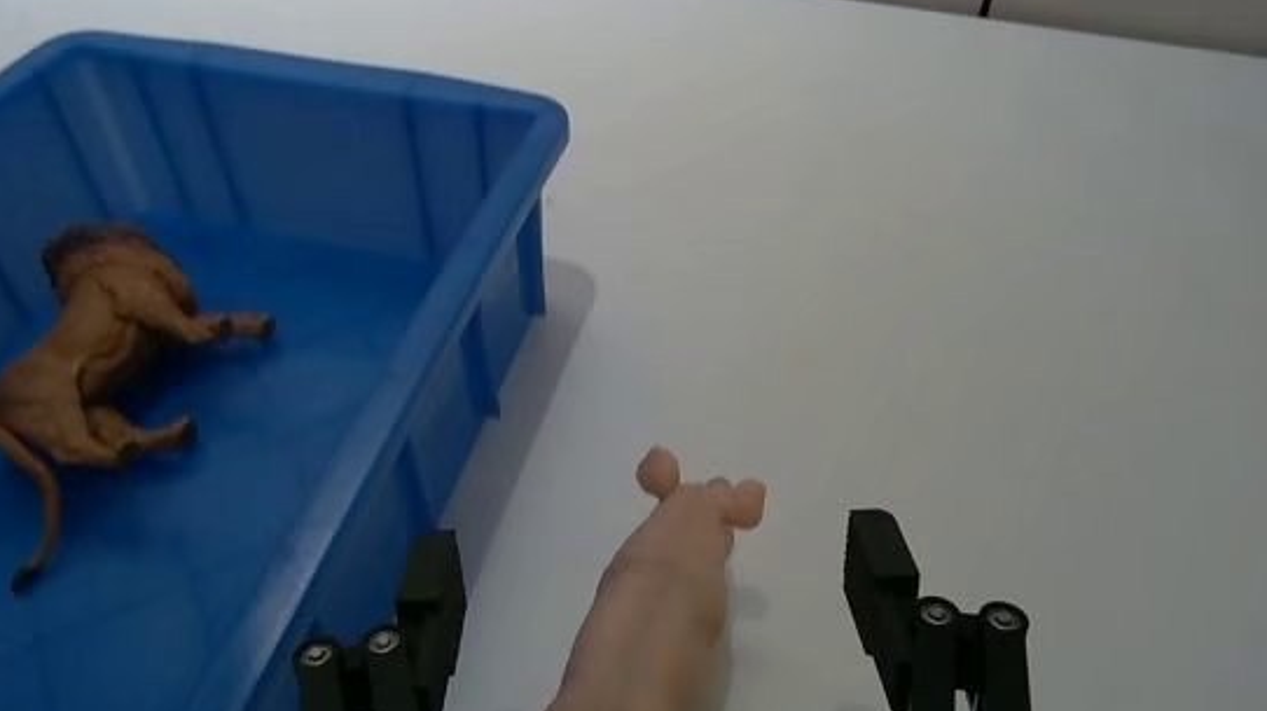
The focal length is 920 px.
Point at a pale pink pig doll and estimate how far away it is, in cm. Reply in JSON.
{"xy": [644, 660], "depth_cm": 17.9}
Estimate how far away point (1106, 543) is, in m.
0.263
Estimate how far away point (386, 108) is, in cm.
28.8
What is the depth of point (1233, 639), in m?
0.243
